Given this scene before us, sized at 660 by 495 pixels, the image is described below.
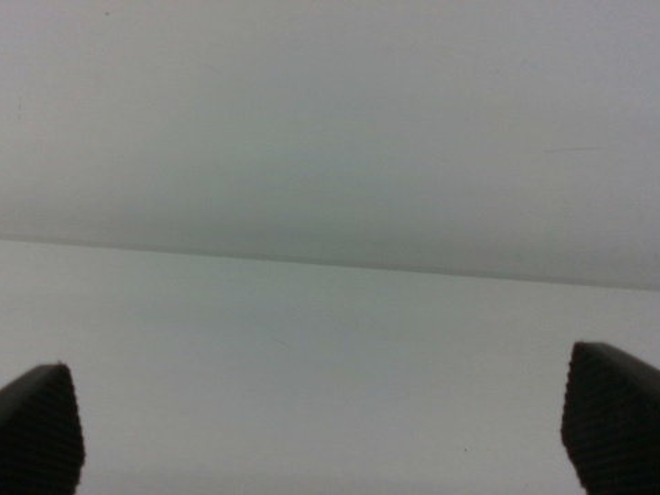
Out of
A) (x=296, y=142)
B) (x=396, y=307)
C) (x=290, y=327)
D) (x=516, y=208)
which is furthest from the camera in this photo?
(x=516, y=208)

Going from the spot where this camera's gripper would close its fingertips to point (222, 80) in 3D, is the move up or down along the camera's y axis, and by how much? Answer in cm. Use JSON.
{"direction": "up", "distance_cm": 19.0}

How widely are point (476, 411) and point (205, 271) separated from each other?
27.2 cm

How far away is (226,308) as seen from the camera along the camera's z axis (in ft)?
1.72

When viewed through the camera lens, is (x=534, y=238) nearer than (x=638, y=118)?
No

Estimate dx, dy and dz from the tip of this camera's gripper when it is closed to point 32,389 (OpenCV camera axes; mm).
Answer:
(-50, -8, -16)

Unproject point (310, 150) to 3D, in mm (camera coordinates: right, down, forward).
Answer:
(-20, -97, 619)

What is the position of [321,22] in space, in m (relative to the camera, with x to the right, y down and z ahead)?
(-0.008, -0.205, 0.569)

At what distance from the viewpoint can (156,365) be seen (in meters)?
0.44

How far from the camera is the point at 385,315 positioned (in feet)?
1.81

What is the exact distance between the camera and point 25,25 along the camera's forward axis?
1.797 ft

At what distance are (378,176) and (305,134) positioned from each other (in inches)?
3.43

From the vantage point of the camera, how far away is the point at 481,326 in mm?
557

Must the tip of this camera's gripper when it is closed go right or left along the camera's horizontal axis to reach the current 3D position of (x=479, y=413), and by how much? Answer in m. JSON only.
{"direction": "right", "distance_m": 0.106}

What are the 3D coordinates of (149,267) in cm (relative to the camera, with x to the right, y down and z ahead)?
(-16.9, 1.9, 57.1)

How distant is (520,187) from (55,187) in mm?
474

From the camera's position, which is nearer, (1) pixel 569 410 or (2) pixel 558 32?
(1) pixel 569 410

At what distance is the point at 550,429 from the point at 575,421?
1.154 ft

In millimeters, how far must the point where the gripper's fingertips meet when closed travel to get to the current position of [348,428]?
306

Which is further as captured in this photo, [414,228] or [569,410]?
[414,228]

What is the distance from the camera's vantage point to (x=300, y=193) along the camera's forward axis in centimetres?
63.7

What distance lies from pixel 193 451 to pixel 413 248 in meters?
0.37

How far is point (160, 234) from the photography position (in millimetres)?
644

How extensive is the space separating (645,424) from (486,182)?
57.1 cm

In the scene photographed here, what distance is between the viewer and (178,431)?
15.11 inches

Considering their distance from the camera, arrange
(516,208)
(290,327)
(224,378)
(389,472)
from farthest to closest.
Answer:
(516,208) → (290,327) → (224,378) → (389,472)

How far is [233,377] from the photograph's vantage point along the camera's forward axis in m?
0.44
